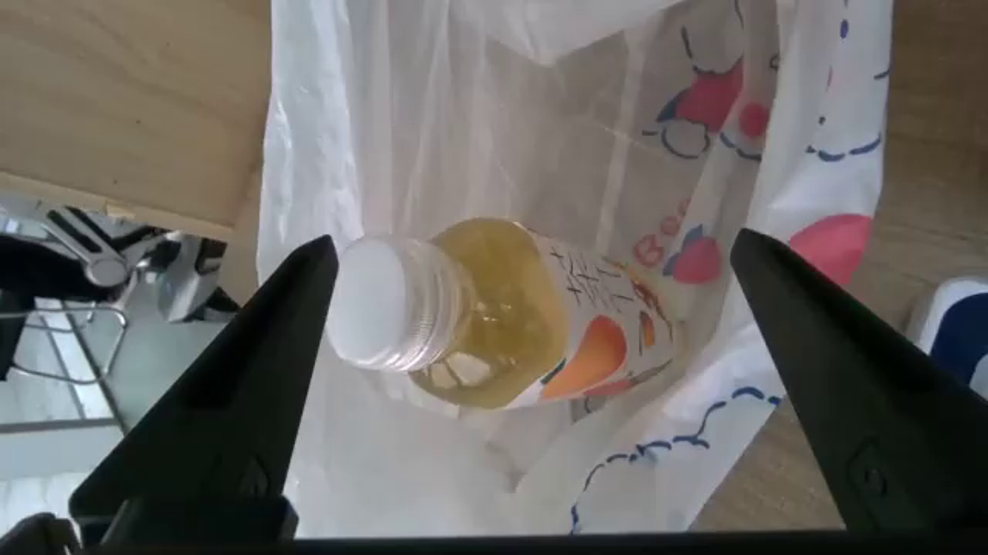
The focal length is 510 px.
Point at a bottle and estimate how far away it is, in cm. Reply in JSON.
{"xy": [519, 322], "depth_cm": 14.8}
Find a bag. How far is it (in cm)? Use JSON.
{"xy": [646, 125], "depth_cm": 29.1}
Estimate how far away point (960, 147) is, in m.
0.21
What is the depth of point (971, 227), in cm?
20.2
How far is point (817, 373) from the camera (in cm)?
9.0
